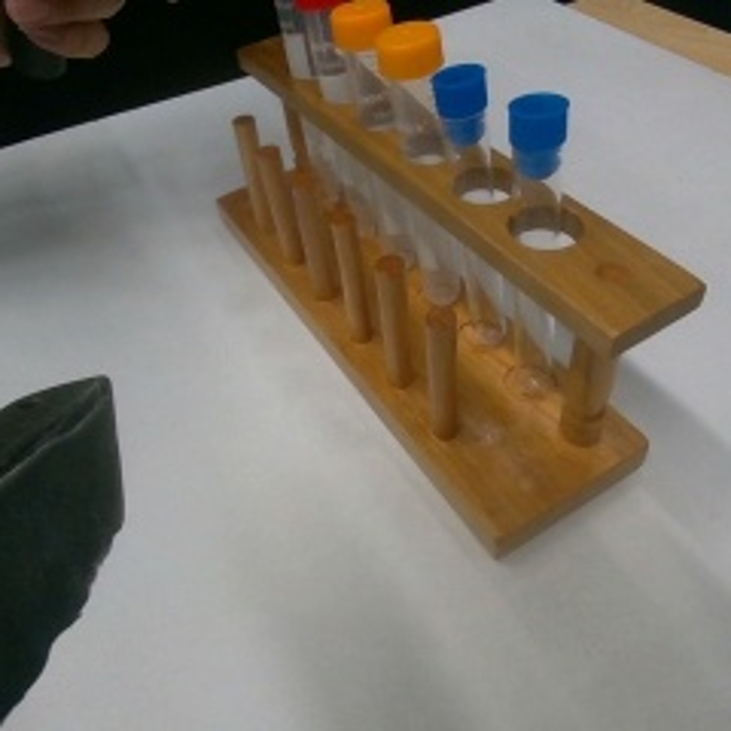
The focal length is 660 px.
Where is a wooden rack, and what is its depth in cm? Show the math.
Position in the image: (519, 455)
Opposite edges: (346, 106), (635, 468)
Size in pixels = sqrt((635 - 346)^2 + (468 - 106)^2) = 463 px
Physical size ≈ 17.3 cm
Distance from the camera = focal length * physical size / size in pixels = 660 * 17.3 / 463 = 24.7 cm
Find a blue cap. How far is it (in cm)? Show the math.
Position in the image: (537, 111)
Opposite edges: (539, 92), (539, 150)
Size in pixels = 150 - 92 = 58 px
Physical size ≈ 1.6 cm
Distance from the camera = focal length * physical size / size in pixels = 660 * 1.6 / 58 = 18.2 cm
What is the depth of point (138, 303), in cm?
32.5
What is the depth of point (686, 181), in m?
0.357
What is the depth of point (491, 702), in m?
0.190
